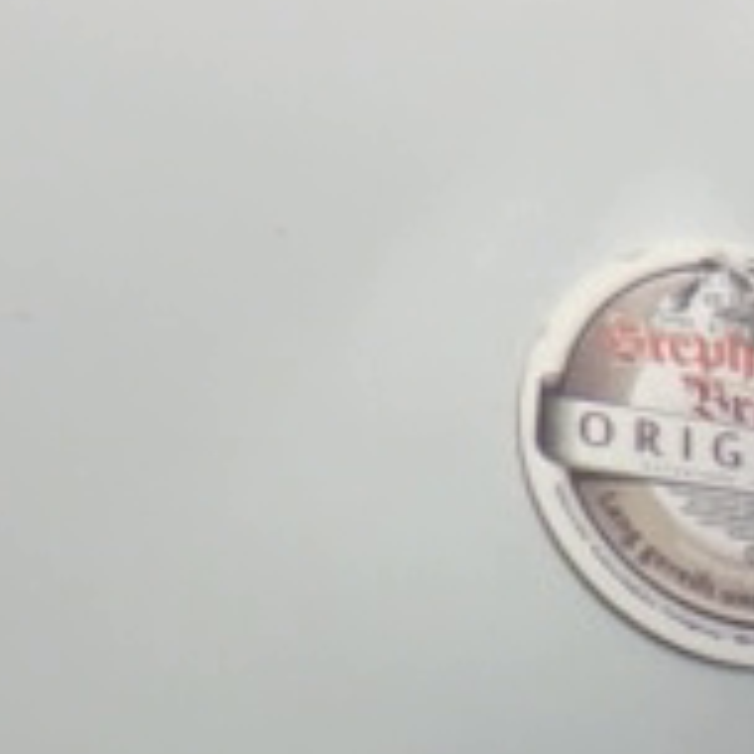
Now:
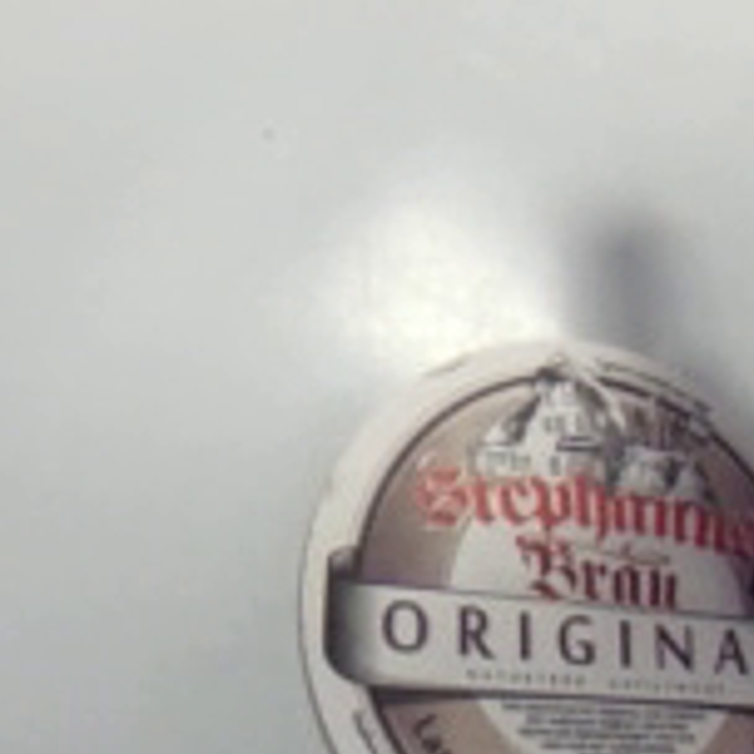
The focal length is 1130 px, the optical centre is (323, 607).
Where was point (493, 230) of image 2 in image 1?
[670, 163]
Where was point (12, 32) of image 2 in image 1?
[308, 20]
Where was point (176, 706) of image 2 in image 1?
[424, 471]
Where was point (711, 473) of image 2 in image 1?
out of view
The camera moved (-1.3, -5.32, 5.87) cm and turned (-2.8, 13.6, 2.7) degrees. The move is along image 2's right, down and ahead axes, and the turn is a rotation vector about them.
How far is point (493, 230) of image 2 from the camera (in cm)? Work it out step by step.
Match in image 1: (670, 163)
Lens distortion: too large to triangulate
Depth ≈ 19.9 cm
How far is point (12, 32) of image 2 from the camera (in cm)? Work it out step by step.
Match in image 1: (308, 20)
Lens distortion: too large to triangulate
Depth ≈ 18.8 cm
